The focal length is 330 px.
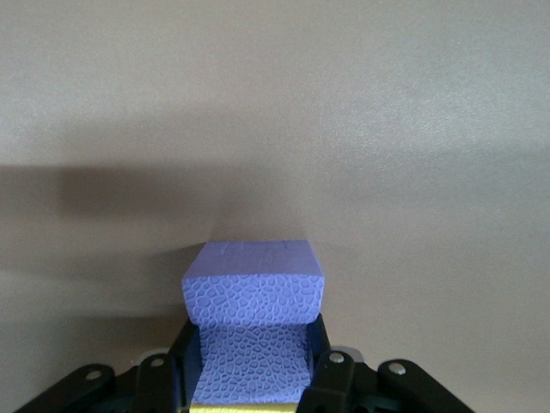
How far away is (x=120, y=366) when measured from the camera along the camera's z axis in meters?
0.206

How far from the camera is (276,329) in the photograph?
0.139m

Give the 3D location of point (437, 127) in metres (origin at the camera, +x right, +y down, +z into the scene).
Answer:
(0.090, -0.045, 0.185)

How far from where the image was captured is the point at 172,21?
0.175 m

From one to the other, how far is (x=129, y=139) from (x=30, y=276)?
10.3cm

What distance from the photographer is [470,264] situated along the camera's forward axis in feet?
0.651

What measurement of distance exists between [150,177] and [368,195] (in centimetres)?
12.4

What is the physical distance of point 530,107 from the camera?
0.184m

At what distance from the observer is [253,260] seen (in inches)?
6.16

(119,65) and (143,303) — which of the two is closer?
(119,65)

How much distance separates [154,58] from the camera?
0.178 m

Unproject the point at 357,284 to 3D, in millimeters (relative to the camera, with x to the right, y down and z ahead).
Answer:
(49, 46, 200)

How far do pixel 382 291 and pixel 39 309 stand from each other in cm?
20.9

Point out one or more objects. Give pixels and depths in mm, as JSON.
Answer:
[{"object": "purple block", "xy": [253, 297], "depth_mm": 137}]

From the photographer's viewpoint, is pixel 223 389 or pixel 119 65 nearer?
pixel 223 389

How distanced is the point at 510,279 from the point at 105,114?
256 millimetres

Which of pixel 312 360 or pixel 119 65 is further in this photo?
pixel 119 65

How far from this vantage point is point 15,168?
0.613 ft
